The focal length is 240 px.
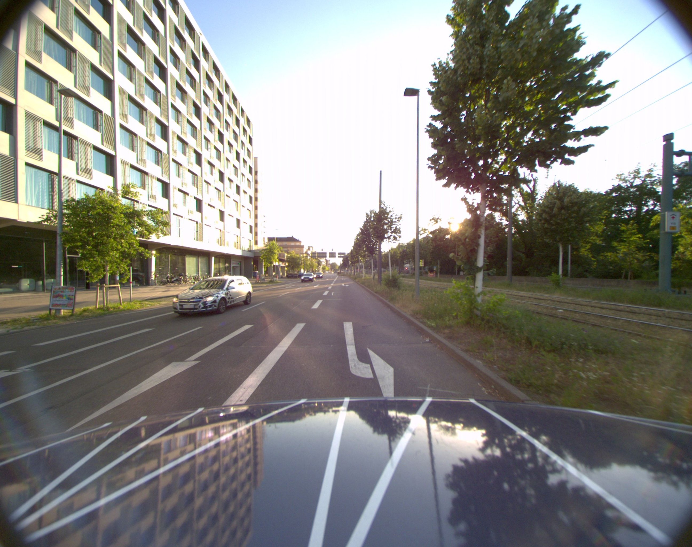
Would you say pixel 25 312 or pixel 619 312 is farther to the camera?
pixel 25 312

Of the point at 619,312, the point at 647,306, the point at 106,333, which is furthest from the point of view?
the point at 647,306

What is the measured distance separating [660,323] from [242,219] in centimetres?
4544

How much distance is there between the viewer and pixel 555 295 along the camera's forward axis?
44.3 ft

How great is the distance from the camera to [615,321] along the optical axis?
7.00 m

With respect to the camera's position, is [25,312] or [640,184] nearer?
[25,312]

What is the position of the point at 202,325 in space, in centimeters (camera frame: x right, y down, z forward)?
(-486, 165, 813)

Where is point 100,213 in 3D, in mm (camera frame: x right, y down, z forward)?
(-10017, -2559, 9860)

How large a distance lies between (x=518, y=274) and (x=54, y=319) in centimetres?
4573

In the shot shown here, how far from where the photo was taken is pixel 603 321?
690 cm

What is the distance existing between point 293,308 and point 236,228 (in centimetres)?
3381

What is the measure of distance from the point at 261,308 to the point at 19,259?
7175 centimetres

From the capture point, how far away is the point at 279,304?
13.0 m

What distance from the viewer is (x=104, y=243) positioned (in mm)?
9897

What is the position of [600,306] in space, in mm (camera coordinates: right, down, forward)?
(10283, 1222, 9877)

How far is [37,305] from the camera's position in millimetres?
11870

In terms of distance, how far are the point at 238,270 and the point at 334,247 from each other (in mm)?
31130

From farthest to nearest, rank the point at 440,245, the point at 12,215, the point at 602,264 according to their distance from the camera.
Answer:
the point at 440,245 > the point at 602,264 > the point at 12,215

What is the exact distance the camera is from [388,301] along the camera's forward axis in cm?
1148

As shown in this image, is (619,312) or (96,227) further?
(96,227)

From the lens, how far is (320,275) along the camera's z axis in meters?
56.0

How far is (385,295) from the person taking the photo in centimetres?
1267

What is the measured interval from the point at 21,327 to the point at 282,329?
908 centimetres
